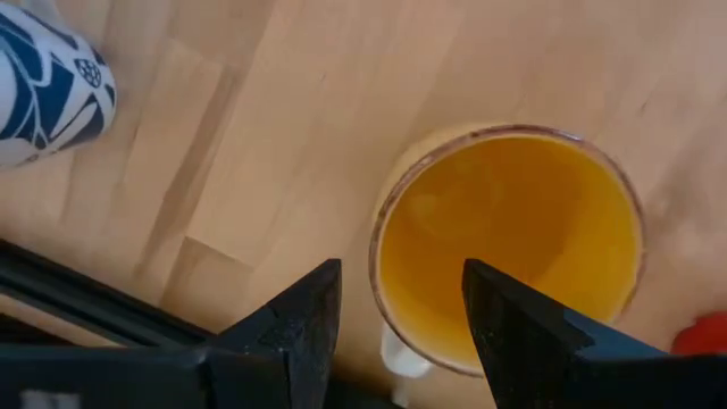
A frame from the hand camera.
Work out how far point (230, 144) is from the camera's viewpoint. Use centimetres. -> 21.2 cm.
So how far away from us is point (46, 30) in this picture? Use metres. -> 0.163 m.
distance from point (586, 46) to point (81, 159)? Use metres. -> 0.293 m.
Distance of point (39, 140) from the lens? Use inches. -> 6.1 in.
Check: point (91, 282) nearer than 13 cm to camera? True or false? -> False.
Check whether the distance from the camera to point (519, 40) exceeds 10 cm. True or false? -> True.
